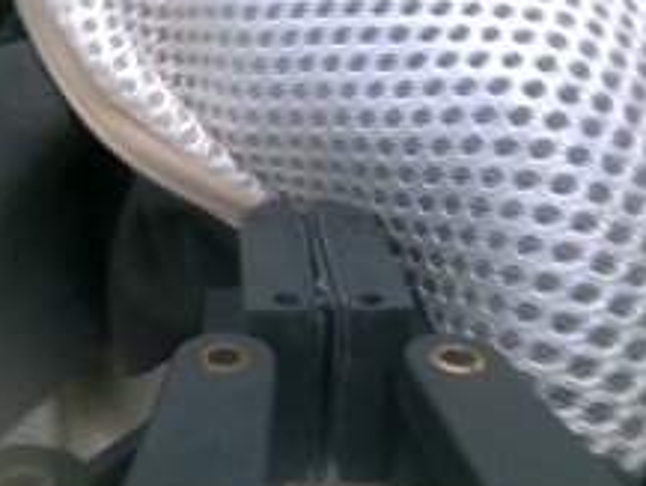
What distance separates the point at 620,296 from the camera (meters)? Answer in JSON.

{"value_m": 0.091}

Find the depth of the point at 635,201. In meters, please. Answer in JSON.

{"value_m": 0.092}

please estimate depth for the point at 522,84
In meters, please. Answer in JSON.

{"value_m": 0.093}

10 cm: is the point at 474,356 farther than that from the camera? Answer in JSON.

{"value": false}

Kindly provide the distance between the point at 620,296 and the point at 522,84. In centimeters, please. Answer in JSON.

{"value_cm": 3.1}

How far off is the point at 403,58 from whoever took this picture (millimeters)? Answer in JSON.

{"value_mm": 95}

